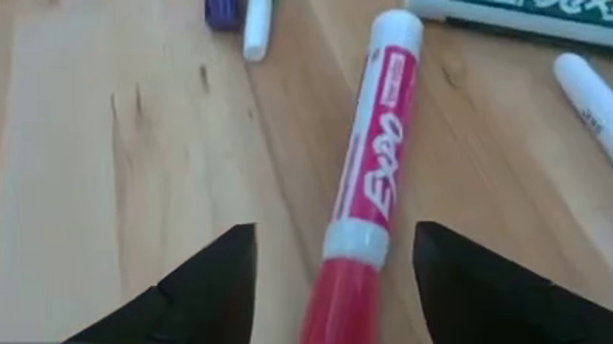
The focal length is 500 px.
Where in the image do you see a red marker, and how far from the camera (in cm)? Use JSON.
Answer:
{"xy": [365, 188], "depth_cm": 13.6}

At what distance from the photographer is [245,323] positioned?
92 mm

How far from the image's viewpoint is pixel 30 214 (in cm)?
16.7

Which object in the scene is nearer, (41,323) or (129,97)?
(41,323)

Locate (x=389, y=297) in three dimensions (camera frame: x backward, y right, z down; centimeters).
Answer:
(-13.7, 2.3, 3.4)

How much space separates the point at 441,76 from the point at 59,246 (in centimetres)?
14.1

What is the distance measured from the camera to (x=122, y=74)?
0.199 m

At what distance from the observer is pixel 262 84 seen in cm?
18.6

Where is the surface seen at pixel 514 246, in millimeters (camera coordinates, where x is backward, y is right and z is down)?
(-141, 58, 21)

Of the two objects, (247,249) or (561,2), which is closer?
(247,249)

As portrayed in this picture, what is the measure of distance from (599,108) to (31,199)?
0.616 feet

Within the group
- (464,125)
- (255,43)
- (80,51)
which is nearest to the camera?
(464,125)

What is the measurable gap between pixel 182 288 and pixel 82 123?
0.448ft

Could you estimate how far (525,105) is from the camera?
0.166 metres

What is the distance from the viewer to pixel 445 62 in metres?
0.181

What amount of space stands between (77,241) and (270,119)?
7.6cm

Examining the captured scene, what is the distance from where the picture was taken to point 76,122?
18.8 cm

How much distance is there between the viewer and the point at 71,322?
0.144 m
